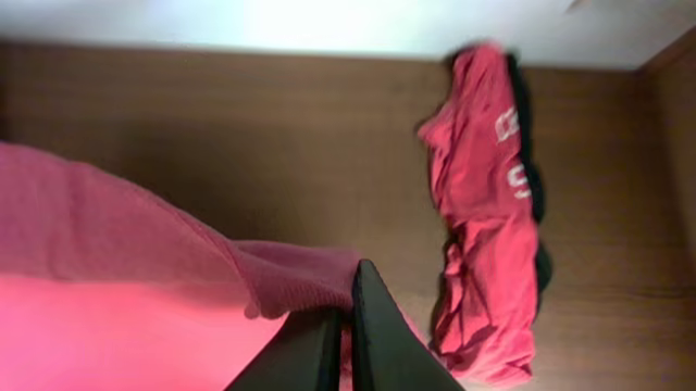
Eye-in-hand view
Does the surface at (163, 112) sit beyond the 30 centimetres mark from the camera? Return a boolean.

True

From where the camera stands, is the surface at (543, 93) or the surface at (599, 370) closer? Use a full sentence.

The surface at (543, 93) and the surface at (599, 370) differ in depth, and the closer of them is the surface at (599, 370).

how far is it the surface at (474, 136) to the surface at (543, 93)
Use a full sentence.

The 3D distance between the surface at (474, 136) and the surface at (543, 93) comes to 19.0 centimetres.

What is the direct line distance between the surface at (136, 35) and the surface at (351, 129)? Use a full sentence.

The straight-line distance between the surface at (136, 35) and the surface at (351, 129) is 41.5 centimetres.

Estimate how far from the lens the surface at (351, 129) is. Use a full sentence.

The surface at (351, 129) lies at roughly 60.8 centimetres from the camera.

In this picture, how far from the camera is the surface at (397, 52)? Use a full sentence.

The surface at (397, 52) appears at a camera distance of 63.0 centimetres.

